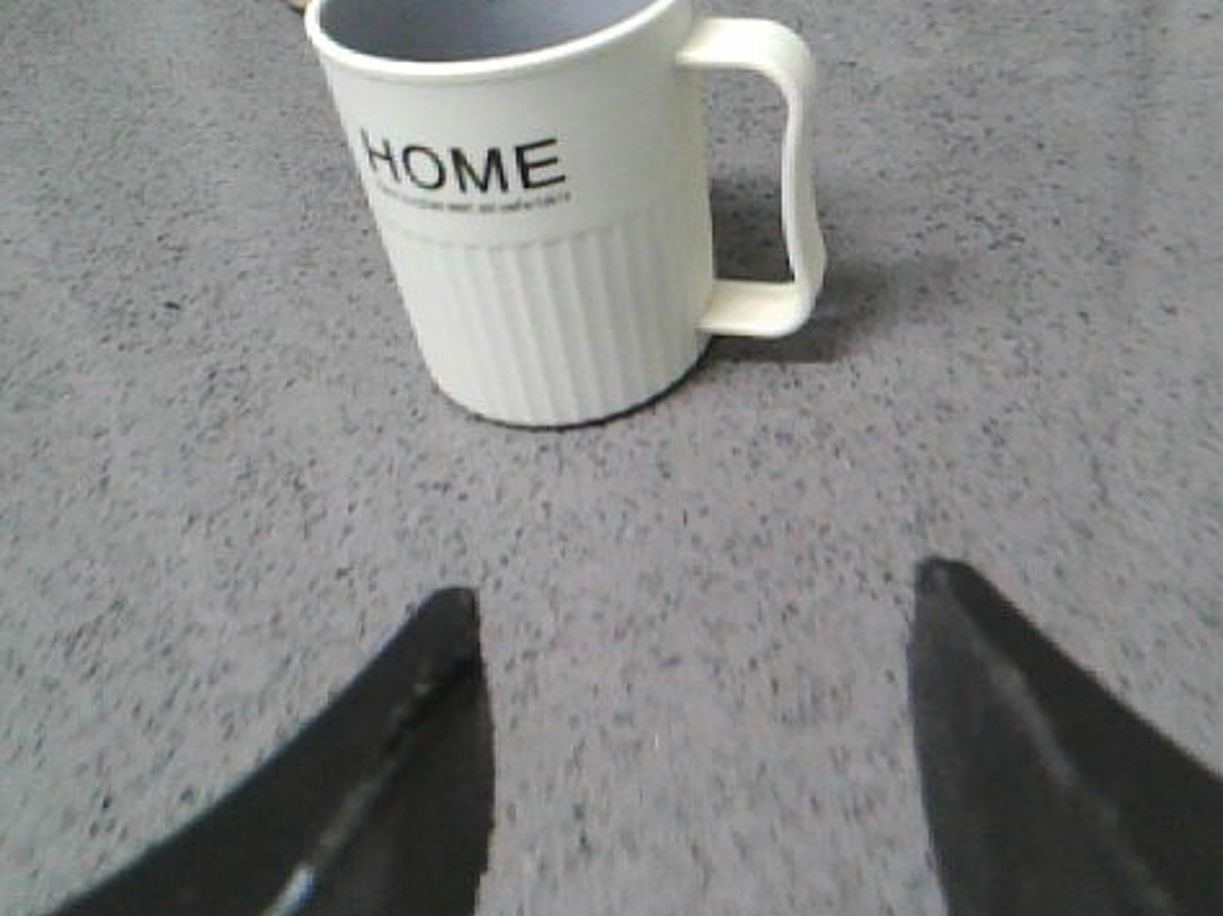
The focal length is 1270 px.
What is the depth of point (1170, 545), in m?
0.256
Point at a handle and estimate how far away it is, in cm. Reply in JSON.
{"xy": [746, 308], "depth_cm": 30.9}
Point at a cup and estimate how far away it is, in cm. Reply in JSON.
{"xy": [488, 107], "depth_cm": 24.5}
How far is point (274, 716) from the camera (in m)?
0.244
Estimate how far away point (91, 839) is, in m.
0.227
